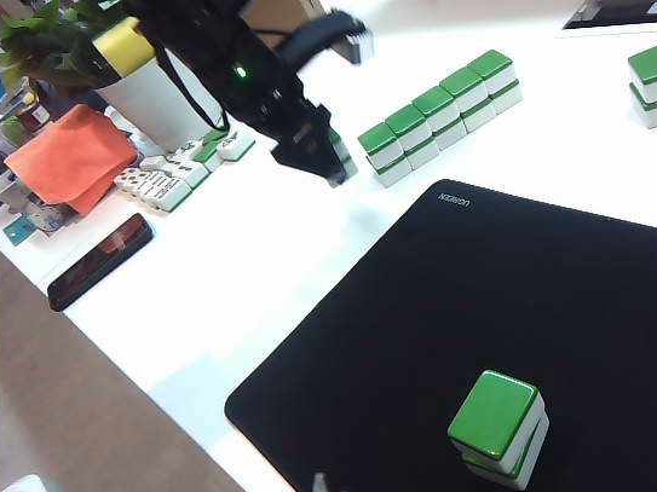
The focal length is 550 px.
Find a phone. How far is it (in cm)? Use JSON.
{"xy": [98, 259], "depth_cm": 71.7}
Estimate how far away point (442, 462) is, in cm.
32.9
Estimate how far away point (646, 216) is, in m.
0.389
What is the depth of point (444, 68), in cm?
67.7
